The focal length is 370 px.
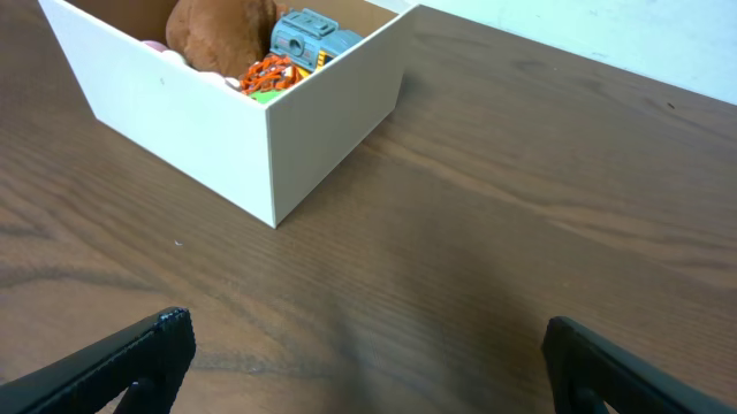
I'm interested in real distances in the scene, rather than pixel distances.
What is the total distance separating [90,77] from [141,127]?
1.84 inches

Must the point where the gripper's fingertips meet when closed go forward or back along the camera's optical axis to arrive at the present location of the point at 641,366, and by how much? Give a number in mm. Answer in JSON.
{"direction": "back", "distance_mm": 27}

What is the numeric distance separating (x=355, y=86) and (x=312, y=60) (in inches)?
2.67

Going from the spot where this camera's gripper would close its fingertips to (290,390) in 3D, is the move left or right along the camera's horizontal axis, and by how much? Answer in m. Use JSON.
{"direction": "left", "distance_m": 0.039}

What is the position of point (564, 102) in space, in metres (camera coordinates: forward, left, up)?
(0.434, -0.233, 0.120)

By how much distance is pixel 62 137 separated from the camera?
11.28 inches

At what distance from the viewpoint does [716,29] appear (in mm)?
454

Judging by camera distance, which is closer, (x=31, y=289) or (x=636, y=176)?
(x=31, y=289)

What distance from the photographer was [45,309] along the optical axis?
0.673ft

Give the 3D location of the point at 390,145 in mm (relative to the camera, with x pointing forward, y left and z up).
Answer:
(338, -23, 54)

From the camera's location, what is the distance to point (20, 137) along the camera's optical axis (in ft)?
0.919

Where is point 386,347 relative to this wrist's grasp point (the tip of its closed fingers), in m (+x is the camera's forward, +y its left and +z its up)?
(0.125, -0.013, -0.049)

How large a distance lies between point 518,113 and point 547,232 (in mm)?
164

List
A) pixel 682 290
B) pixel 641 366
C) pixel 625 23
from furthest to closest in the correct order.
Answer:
1. pixel 625 23
2. pixel 682 290
3. pixel 641 366

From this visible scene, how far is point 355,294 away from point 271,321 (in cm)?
5.4

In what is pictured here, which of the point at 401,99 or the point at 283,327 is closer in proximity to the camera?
the point at 283,327

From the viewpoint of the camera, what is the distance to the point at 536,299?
256 mm

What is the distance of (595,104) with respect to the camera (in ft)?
1.452

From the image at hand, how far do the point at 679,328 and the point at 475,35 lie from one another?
1.376ft

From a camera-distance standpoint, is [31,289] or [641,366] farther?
[31,289]

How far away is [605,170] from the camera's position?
36.1cm

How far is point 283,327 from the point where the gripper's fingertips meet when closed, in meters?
0.138

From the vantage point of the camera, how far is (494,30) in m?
0.535

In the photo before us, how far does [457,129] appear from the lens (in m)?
0.370

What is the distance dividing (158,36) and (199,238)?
0.599 feet

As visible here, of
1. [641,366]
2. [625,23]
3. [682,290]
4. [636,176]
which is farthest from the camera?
[625,23]

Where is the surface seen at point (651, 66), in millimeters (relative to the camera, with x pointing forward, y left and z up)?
(503, -389, 190)
